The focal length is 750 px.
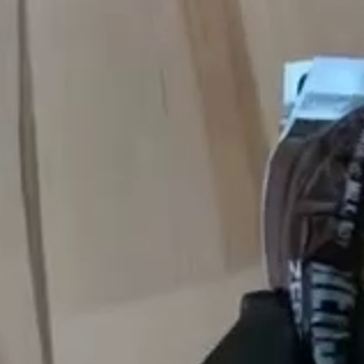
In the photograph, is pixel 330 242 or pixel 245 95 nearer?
pixel 330 242

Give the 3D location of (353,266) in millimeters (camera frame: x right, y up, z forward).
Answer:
(23, -11, 99)

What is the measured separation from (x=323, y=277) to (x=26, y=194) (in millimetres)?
65

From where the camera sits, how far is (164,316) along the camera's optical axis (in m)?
0.122

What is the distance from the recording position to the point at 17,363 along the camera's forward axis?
5.07 inches

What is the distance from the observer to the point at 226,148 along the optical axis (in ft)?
0.419

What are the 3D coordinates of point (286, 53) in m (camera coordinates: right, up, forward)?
(0.018, 0.022, 0.130)

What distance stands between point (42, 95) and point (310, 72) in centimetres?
5.8

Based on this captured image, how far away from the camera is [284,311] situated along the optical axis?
0.097 metres

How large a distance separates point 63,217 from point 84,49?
3.4cm

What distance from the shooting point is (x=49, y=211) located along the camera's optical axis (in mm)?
137

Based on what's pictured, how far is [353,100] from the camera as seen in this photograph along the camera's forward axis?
10.7cm

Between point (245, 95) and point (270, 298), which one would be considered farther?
point (245, 95)

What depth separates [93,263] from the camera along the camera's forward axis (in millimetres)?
130

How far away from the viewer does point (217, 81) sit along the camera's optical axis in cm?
13.3

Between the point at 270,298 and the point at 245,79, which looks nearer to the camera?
the point at 270,298

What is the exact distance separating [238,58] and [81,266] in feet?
0.150

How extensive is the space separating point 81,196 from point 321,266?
0.174 feet

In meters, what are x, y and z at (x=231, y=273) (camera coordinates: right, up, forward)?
(0.008, -0.015, 0.120)

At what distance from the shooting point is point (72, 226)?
134 mm
